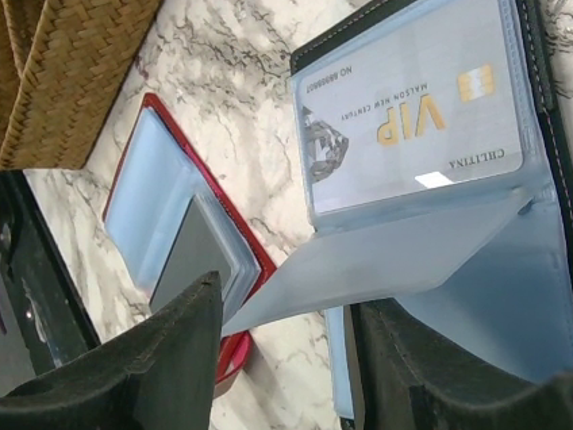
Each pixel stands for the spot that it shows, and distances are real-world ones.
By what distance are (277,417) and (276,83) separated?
15.4cm

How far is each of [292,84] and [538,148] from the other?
106mm

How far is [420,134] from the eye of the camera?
0.167 m

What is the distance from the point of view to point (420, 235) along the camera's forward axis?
148mm

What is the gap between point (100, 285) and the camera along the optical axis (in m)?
0.411

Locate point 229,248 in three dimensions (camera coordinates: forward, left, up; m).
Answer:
(0.249, 0.027, -0.015)

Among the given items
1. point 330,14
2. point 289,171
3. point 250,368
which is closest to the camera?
point 330,14

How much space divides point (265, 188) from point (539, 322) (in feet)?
0.455

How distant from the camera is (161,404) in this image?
9.1cm

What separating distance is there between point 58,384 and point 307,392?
0.168m

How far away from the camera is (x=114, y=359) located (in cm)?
8.9

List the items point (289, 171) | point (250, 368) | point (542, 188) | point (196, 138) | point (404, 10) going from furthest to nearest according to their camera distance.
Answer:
1. point (196, 138)
2. point (250, 368)
3. point (289, 171)
4. point (404, 10)
5. point (542, 188)

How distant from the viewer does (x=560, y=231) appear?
0.140m

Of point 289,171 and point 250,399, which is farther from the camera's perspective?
point 250,399

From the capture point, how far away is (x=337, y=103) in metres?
0.196

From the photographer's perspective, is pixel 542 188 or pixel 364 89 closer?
pixel 542 188

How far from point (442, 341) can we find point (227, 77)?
206mm

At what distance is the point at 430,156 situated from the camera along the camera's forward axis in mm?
165

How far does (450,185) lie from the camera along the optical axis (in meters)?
0.160

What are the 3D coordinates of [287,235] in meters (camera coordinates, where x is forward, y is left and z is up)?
(0.237, 0.000, -0.009)

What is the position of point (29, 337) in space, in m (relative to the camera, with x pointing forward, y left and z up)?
(0.562, 0.270, -0.128)
